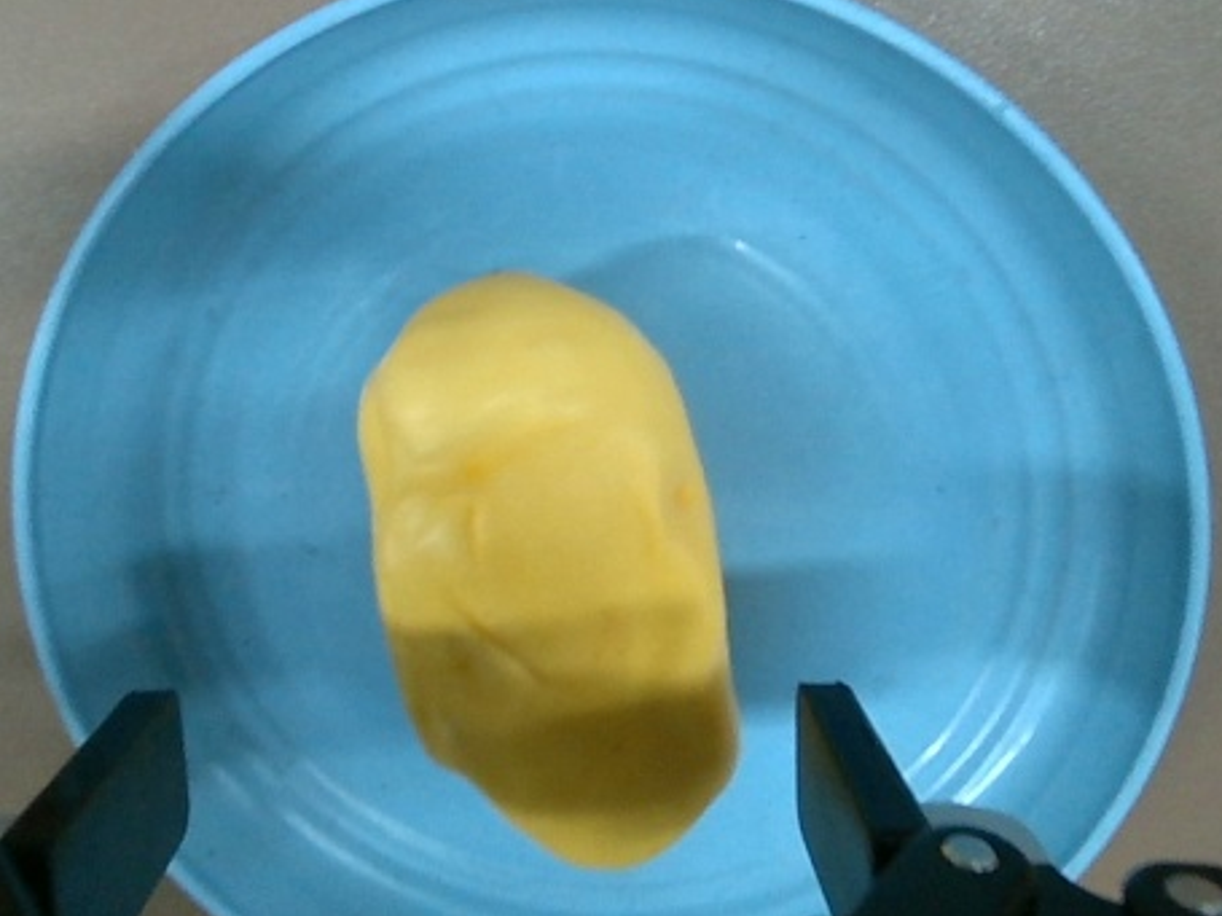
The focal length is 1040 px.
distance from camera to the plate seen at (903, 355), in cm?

17.9 cm.

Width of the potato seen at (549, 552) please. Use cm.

4.8 cm.

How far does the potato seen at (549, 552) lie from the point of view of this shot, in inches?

5.4 in.

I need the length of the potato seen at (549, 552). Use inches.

3.5 in.

